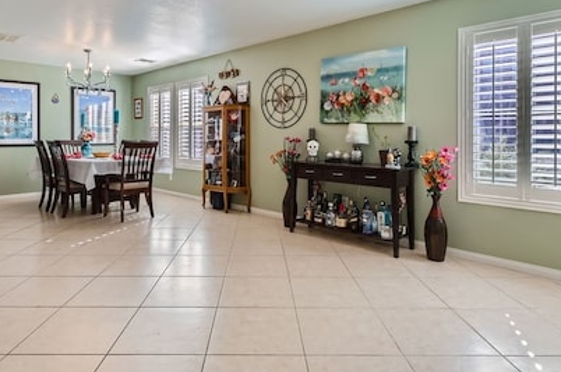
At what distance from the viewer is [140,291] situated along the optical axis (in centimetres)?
271

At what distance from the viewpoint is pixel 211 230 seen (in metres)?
4.46

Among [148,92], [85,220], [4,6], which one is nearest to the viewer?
[4,6]

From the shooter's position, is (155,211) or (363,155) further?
(155,211)

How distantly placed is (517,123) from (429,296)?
5.51 ft

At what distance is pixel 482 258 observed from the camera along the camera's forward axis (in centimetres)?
354

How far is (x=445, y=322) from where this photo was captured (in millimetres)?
2423

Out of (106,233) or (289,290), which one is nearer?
(289,290)

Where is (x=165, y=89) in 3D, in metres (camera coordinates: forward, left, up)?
(6.86, 2.28, 1.92)

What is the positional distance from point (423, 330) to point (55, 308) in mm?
2310

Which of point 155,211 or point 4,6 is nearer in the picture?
point 4,6

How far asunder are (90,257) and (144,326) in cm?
153

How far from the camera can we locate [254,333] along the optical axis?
2202 millimetres

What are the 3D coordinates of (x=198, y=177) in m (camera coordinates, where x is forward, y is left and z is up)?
(6.41, 1.47, 0.18)

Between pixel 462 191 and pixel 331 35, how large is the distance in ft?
7.70

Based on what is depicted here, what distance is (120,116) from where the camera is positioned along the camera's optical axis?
7.61 metres

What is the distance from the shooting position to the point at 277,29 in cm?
452

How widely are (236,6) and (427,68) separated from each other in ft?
6.80

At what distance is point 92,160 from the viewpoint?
186 inches

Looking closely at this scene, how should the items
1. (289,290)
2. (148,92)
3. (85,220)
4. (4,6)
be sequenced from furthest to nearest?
(148,92) > (85,220) > (4,6) > (289,290)

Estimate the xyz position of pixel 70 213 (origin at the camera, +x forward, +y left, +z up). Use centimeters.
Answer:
(517, 305, -38)

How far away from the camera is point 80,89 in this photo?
7.00 m

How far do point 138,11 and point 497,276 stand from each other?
169 inches
